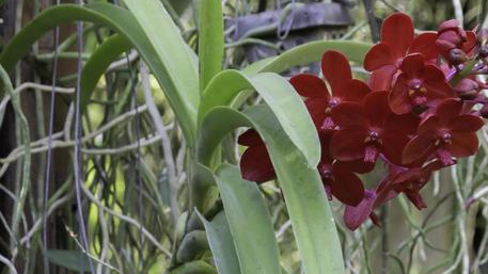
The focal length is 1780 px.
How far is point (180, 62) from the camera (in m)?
1.105
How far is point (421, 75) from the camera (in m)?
1.023
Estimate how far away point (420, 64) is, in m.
1.019
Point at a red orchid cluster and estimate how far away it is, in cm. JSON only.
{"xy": [395, 113], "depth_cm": 102.6}
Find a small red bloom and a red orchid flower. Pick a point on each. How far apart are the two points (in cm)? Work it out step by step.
Small red bloom: at (371, 131), depth ≈ 103.6 cm
Red orchid flower: at (389, 192), depth ≈ 106.7 cm
Difference in the image plane ≈ 3.8 cm
Depth difference = 106.7 - 103.6 = 3.1 cm
Distance = sqrt(difference in the image plane^2 + depth difference^2) = sqrt(3.8^2 + 3.1^2) = 4.9 cm
